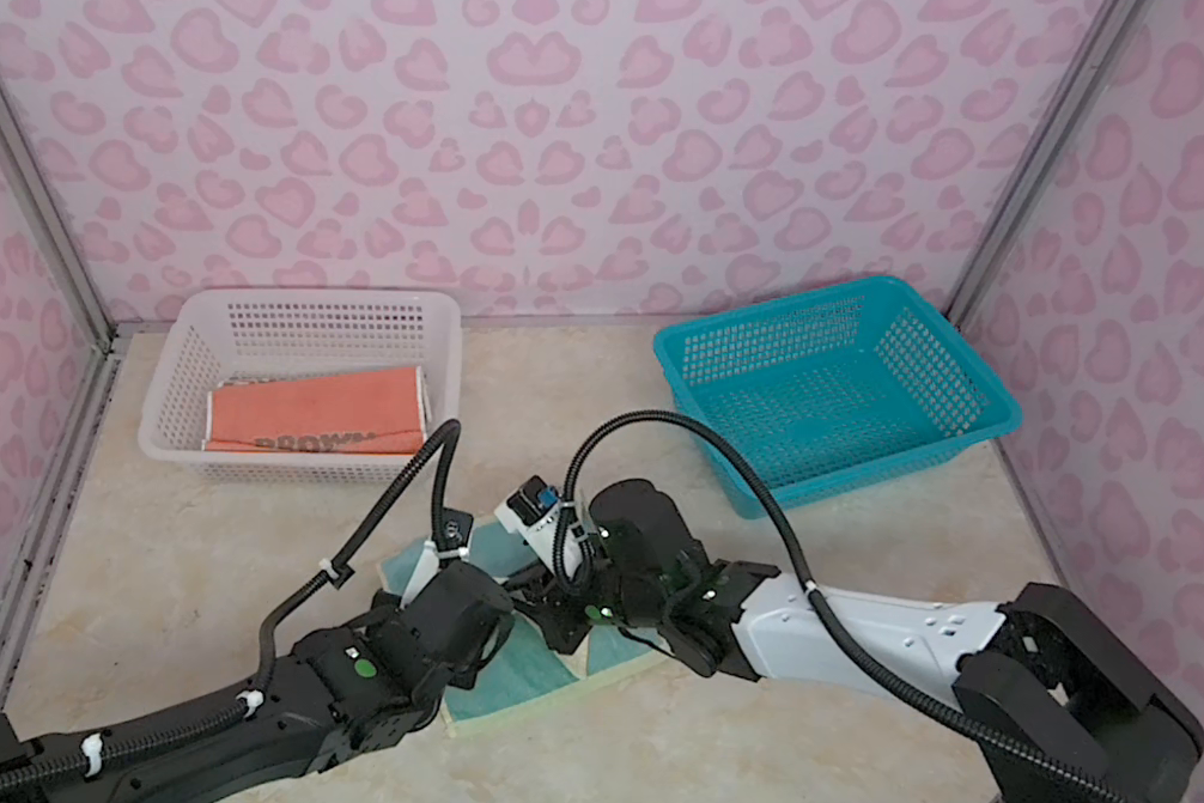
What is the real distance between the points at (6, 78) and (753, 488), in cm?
89.3
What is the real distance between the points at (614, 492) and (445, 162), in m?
0.520
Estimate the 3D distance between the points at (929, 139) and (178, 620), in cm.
101.6
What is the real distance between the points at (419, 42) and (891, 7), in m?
0.500
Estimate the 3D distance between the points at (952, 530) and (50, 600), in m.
1.018
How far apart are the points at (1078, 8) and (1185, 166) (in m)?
0.202
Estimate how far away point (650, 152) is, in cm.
107.0
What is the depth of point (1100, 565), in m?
1.004
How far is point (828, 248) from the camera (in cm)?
117.7
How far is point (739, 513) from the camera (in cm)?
104.8
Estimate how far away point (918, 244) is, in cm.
117.6
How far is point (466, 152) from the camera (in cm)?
106.7
